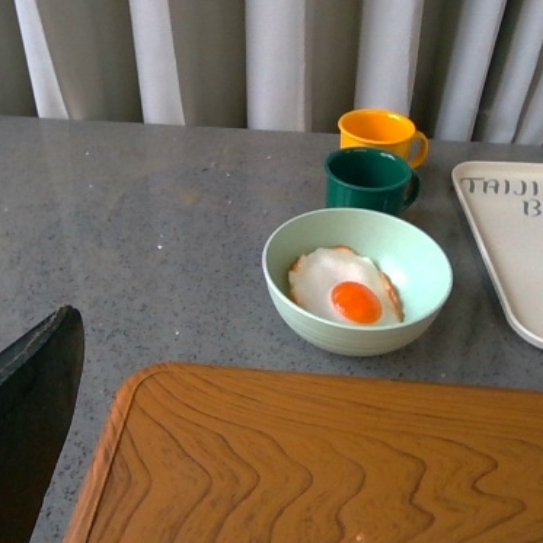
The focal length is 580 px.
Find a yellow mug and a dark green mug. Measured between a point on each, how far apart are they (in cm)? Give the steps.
Yellow mug: at (385, 130), depth ≈ 60.9 cm
Dark green mug: at (385, 192), depth ≈ 46.9 cm
Gap across the image ≈ 7.5 cm
Depth gap = 60.9 - 46.9 = 14.0 cm
Total distance = sqrt(gap across the image^2 + depth gap^2) = sqrt(7.5^2 + 14.0^2) = 15.9 cm
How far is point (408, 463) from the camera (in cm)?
32.5
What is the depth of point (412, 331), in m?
0.363
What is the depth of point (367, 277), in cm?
44.5
